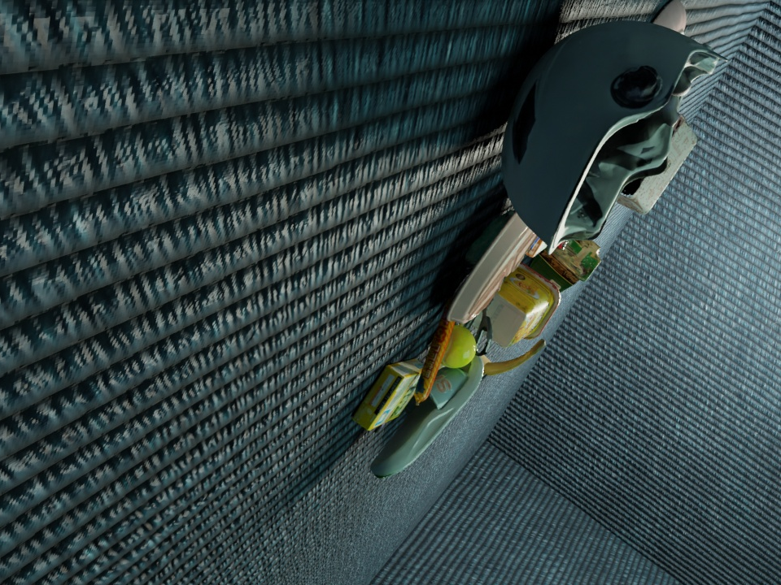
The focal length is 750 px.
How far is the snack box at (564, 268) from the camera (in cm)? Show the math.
Endpoints: (537, 272), (598, 246)
True size ≈ 13.4 cm
Apparent size = √((598 − 537)² + (272 − 246)²) = 66 px
Distance = focal length × true size / apparent size = 750 × 13.4 / 66 = 152.3 cm
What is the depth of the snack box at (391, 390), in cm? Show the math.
Endpoints: (415, 359), (367, 430)
True size ≈ 12.0 cm
Apparent size = √((415 − 367)² + (430 − 359)²) = 86 px
Distance = focal length × true size / apparent size = 750 × 12.0 / 86 = 104.7 cm
